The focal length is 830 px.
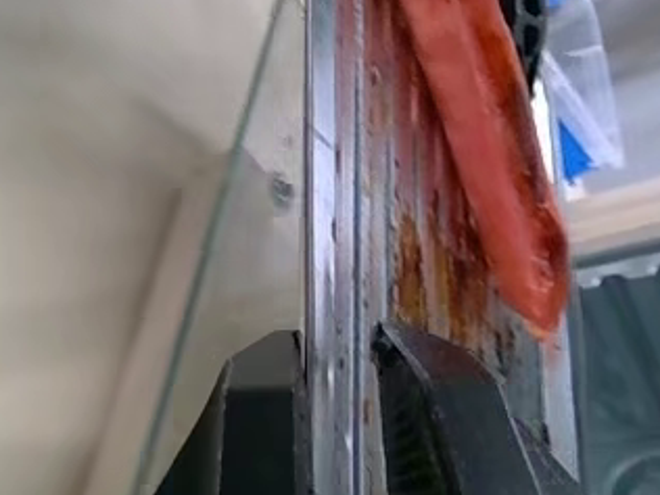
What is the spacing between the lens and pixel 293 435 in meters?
0.071

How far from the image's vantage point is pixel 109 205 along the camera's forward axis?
239 millimetres

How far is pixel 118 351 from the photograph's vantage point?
0.730ft

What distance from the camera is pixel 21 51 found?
0.227 m

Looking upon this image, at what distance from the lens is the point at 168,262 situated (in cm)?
25.2

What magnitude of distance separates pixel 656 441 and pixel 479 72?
0.343m

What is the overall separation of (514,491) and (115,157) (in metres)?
0.204

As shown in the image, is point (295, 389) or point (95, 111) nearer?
point (295, 389)

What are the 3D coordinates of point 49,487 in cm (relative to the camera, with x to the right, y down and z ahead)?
(-6.6, 5.7, 18.9)

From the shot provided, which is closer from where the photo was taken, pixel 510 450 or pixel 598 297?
pixel 510 450

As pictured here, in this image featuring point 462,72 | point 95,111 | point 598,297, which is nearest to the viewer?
point 462,72

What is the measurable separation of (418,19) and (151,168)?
13.3 cm

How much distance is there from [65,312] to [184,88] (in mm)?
110

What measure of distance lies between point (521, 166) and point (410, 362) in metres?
0.092

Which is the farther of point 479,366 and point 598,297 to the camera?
point 598,297

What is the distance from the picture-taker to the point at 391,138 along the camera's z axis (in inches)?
5.59

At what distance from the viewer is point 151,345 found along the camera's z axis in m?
0.233

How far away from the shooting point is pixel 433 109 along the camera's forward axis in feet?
0.533

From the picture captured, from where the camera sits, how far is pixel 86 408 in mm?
207

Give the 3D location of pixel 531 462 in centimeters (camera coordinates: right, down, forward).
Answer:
(1.7, 1.9, 7.1)

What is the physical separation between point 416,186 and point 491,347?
0.046m

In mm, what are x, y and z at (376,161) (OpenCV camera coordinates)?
(8, -14, 135)

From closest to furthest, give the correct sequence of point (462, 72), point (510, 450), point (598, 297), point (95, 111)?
point (510, 450)
point (462, 72)
point (95, 111)
point (598, 297)
